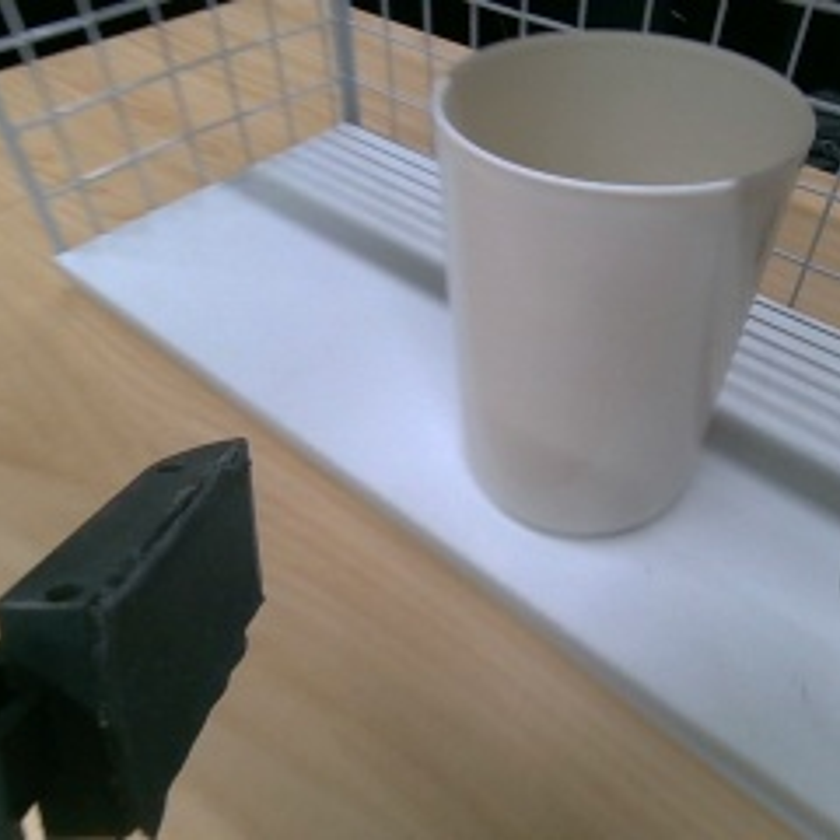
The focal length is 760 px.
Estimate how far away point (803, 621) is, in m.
0.182
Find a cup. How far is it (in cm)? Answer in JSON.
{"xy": [617, 264], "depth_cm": 13.4}
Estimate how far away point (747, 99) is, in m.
0.159
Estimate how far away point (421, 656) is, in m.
0.193
